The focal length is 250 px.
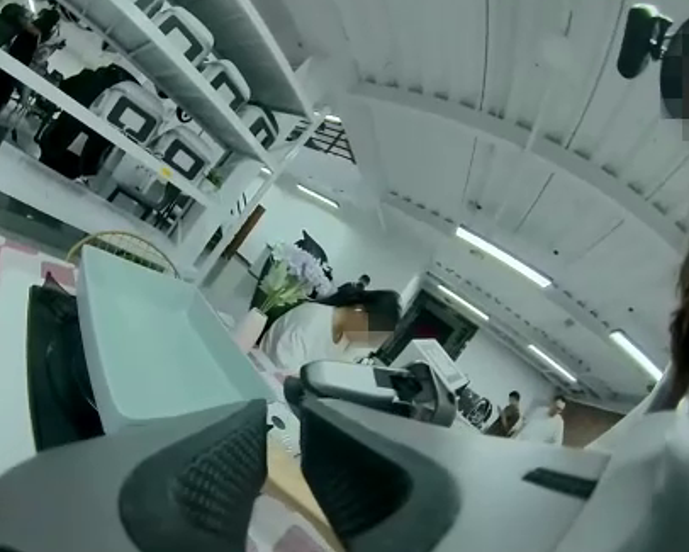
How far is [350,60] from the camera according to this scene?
6.727 ft

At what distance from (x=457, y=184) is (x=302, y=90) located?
229.8 cm

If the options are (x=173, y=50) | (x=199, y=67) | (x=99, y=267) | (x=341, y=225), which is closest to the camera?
(x=99, y=267)

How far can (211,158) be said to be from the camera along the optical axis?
1270 mm

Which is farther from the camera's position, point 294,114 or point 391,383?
point 294,114

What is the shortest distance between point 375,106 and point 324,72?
30.00 inches

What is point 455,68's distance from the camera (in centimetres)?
164.9

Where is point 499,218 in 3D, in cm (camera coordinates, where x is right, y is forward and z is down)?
(188.9, 297.2, -67.9)

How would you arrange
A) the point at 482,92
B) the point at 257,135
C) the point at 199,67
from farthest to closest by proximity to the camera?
the point at 482,92
the point at 257,135
the point at 199,67

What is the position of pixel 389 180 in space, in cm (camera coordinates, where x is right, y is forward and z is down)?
(73.3, 394.8, -147.3)

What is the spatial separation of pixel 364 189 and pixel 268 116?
335.0 centimetres

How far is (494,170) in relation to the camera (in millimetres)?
2399

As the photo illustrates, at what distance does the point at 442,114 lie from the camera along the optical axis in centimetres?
198.4

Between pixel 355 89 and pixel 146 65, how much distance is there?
2.01 meters

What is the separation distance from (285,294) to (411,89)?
2.46 metres

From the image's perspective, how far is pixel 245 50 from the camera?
3.552ft

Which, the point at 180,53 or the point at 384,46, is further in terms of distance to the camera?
the point at 384,46

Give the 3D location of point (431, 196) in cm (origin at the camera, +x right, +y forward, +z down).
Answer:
(126.5, 361.2, -111.9)

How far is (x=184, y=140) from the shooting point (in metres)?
1.08

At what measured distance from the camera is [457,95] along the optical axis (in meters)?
1.89

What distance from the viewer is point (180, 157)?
1.10 m

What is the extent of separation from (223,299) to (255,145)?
358.9 centimetres

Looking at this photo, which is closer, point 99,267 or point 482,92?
point 99,267
